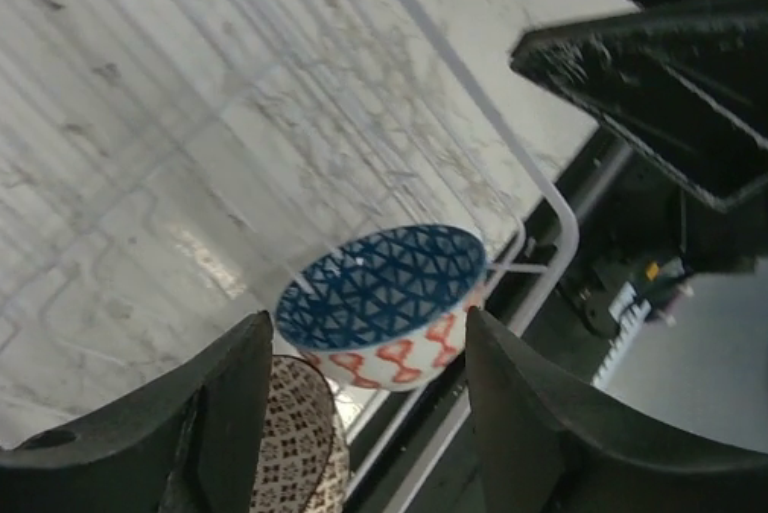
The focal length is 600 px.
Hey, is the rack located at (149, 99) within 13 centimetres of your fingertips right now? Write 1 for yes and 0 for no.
0
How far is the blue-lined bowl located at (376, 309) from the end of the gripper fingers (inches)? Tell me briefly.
The separation between the fingertips and the blue-lined bowl located at (376, 309) measures 8.6 inches.
